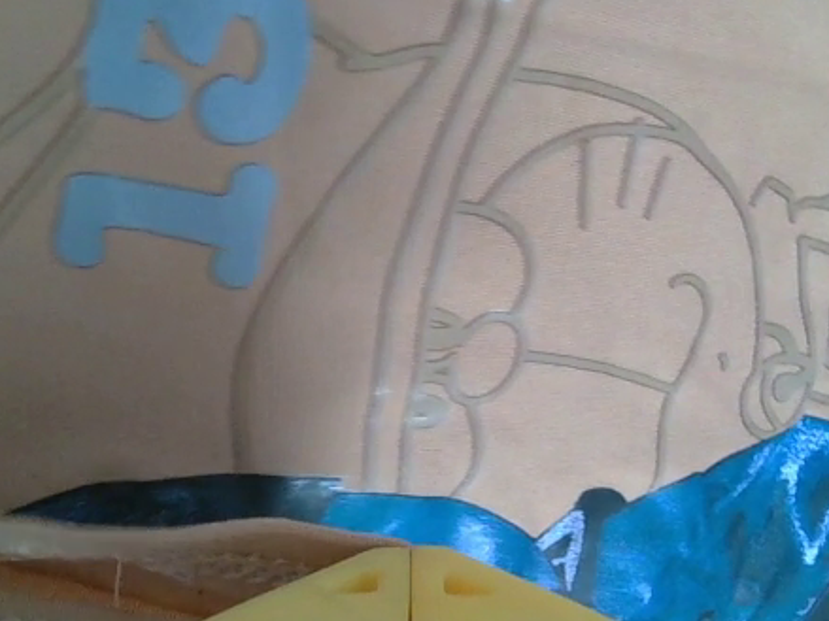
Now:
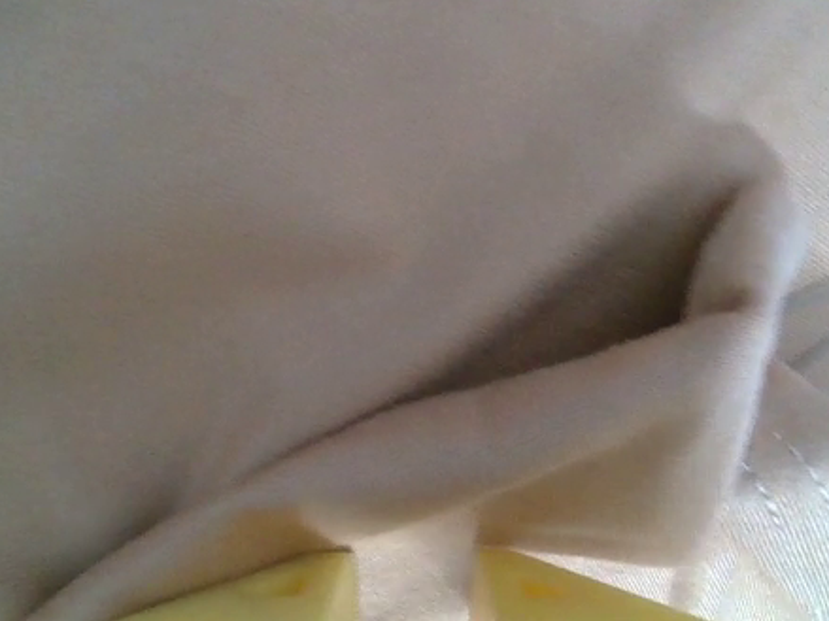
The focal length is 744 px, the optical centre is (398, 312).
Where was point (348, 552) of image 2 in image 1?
moved
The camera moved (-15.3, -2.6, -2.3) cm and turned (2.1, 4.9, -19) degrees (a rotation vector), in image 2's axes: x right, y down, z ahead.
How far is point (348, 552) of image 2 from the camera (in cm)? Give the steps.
Same point in image 1: it moved, so can't triangulate
Depth ≈ 8.9 cm
